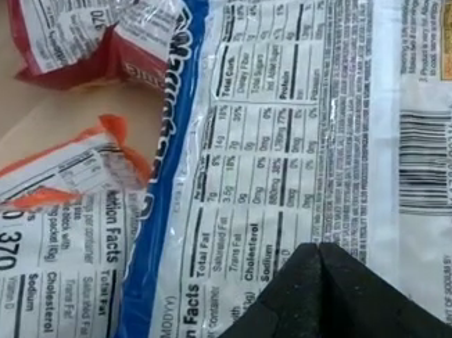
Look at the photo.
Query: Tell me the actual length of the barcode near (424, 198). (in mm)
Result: approximately 31 millimetres
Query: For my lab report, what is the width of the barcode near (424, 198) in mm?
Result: approximately 14 millimetres
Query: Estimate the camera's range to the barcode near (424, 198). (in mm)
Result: approximately 125 millimetres
